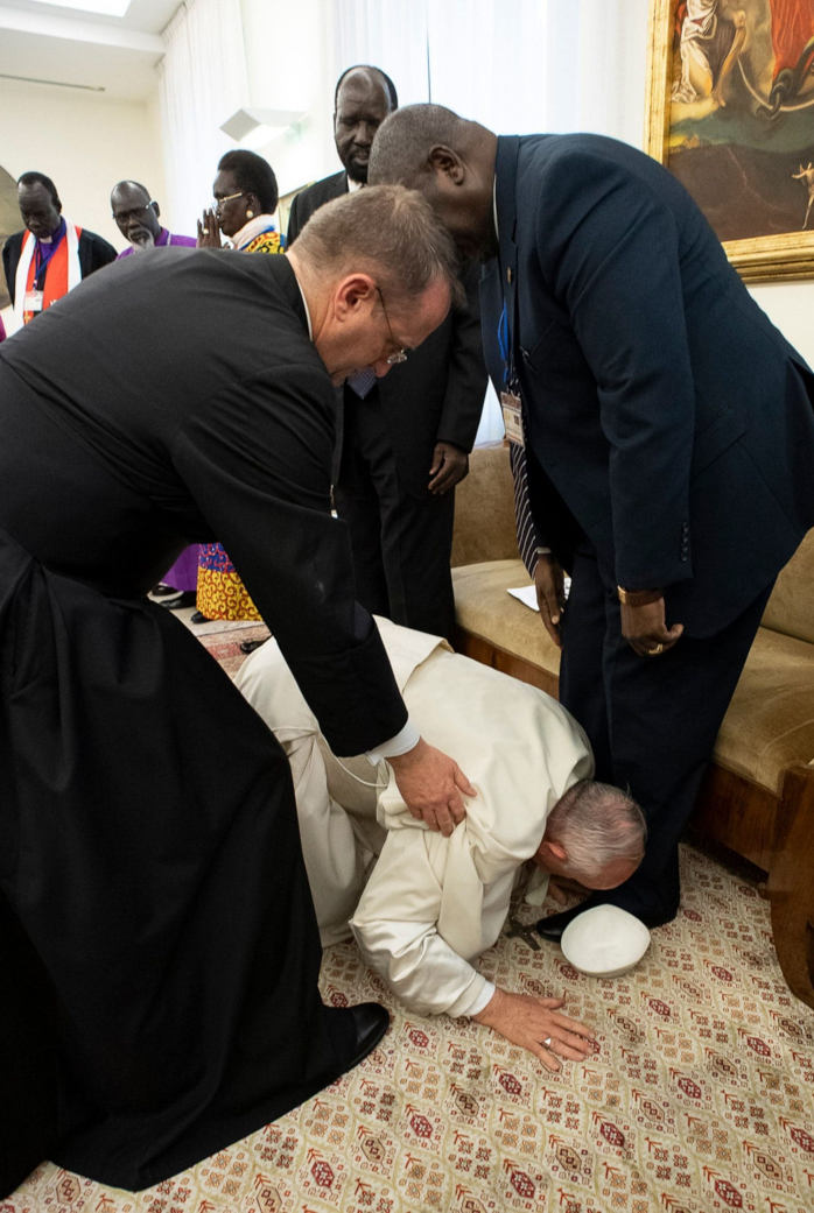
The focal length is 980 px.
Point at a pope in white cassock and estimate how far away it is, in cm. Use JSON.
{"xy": [470, 866], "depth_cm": 174.3}
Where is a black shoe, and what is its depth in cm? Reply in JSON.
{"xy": [590, 903], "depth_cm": 210.9}
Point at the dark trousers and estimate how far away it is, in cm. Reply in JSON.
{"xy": [646, 717], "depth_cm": 192.7}
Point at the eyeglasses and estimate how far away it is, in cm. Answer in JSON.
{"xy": [399, 348], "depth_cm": 155.5}
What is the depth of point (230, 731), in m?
1.60
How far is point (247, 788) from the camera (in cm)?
160.5
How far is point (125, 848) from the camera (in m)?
1.52
